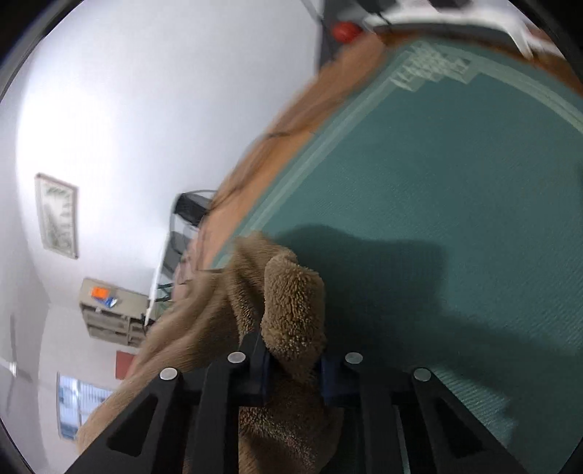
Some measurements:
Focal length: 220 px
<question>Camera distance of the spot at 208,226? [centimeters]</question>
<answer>The spot at 208,226 sits about 45 cm away.</answer>
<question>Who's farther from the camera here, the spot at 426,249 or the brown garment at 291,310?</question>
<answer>My answer is the spot at 426,249.</answer>
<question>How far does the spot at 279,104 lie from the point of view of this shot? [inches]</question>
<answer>The depth is 53 in.</answer>
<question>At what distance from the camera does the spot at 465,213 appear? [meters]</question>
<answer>Close to 0.09 m.</answer>
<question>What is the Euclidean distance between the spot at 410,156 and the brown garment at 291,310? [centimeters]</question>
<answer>Approximately 12 cm.</answer>
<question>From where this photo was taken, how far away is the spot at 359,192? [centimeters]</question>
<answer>15 cm.</answer>
